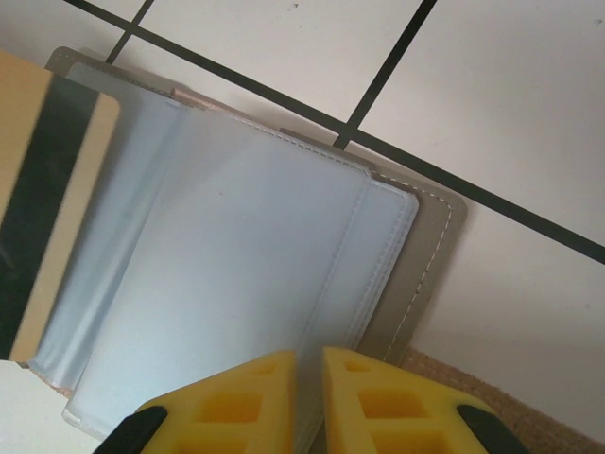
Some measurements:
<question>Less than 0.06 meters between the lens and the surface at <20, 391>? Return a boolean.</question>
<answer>false</answer>
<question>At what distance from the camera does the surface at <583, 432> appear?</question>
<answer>0.083 meters</answer>
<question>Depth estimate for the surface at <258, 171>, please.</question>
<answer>0.101 meters</answer>
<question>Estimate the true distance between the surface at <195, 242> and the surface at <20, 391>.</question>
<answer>0.085 meters</answer>
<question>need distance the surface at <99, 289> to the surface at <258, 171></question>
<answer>0.061 meters</answer>
